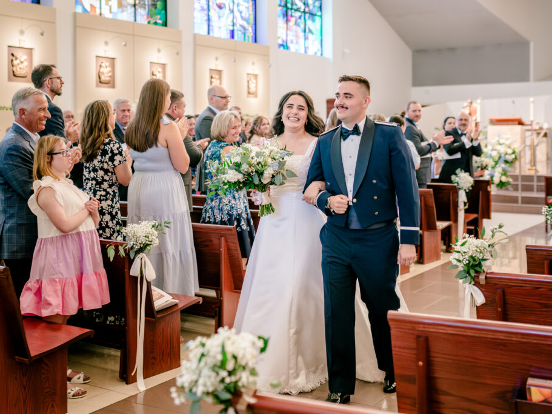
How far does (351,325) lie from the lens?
3440mm

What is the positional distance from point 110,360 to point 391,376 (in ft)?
6.64

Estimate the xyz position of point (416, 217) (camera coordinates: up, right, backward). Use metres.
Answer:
(-0.06, 0.76, -3.31)

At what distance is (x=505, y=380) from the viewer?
2055mm

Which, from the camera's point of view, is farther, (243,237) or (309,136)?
(243,237)

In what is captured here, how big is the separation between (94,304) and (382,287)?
69.2 inches

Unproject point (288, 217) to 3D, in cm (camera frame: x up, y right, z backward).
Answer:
(-7, 8, -389)

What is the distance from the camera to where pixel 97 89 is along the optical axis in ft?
41.6

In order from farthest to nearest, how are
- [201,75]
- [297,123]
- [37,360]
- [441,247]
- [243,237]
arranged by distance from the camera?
[201,75], [441,247], [243,237], [297,123], [37,360]

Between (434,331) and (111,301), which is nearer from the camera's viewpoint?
(434,331)

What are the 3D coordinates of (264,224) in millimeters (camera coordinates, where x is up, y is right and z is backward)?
(-115, -75, -4008)

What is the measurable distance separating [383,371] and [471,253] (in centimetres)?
112

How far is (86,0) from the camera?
12.7m

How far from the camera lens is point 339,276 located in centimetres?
341

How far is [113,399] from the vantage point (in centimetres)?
362

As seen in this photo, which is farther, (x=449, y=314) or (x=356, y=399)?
(x=449, y=314)

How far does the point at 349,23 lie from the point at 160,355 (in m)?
17.9

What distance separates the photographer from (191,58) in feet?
49.1

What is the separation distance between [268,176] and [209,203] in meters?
1.61

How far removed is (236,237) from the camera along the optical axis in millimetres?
4540

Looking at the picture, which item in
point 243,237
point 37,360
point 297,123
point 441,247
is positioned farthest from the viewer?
point 441,247

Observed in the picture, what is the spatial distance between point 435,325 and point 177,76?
13197 mm

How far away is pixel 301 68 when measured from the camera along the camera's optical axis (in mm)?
18467
